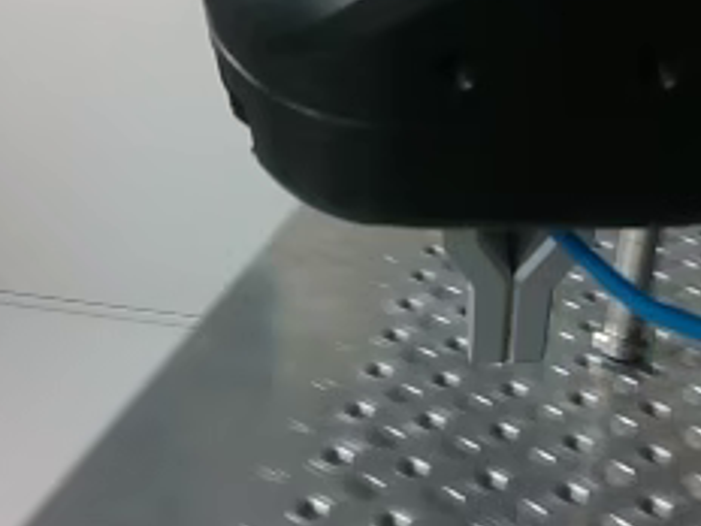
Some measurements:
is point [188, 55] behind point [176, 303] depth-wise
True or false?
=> False
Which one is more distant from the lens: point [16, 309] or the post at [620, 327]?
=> Point [16, 309]
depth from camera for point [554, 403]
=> Approximately 0.25 m
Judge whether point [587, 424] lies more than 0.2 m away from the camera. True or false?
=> True
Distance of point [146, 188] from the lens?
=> Approximately 1.44 m
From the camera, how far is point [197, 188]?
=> Approximately 1.41 m
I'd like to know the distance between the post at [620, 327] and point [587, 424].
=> Approximately 0.04 m
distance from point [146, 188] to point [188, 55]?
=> Approximately 0.23 m
